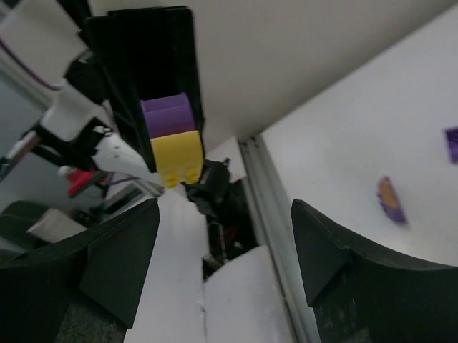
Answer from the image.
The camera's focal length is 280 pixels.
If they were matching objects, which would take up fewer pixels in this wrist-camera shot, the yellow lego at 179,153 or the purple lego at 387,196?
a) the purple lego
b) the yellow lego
a
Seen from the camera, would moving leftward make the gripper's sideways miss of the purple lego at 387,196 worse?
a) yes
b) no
a
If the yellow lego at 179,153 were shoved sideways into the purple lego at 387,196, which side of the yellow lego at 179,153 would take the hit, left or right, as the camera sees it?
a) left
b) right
b
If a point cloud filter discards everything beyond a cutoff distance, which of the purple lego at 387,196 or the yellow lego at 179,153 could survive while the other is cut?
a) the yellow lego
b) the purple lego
a
